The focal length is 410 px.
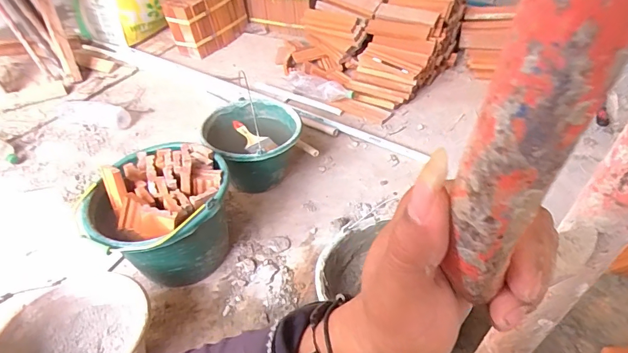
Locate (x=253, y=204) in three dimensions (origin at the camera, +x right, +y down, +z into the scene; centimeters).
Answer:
(-16.4, 7.6, 112.6)

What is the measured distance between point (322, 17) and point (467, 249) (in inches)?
56.35

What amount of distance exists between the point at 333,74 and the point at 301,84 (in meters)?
0.17

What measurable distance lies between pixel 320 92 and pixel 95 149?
76.0cm

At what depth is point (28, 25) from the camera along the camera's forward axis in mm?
1501

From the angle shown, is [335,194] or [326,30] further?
[326,30]

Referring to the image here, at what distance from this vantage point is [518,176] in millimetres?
111

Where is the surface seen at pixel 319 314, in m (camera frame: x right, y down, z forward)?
(0.003, 0.077, 0.231)

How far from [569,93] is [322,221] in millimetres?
971

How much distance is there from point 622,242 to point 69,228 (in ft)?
3.85

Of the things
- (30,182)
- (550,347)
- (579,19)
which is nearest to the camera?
(579,19)

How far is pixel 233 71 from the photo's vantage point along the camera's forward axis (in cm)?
165.7

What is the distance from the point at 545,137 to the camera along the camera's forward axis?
10.1cm

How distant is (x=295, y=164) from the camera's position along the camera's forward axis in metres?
1.22

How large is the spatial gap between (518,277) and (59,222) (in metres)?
1.23

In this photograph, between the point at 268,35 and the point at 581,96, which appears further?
the point at 268,35

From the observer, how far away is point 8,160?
4.280ft

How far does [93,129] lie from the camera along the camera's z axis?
4.641ft

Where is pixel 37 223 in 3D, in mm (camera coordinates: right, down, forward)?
(-754, 128, 1129)

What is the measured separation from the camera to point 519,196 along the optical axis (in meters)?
0.12

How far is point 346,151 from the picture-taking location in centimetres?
126.3

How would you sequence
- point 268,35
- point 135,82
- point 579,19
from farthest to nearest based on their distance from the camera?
point 268,35 > point 135,82 > point 579,19

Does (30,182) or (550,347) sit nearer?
(550,347)
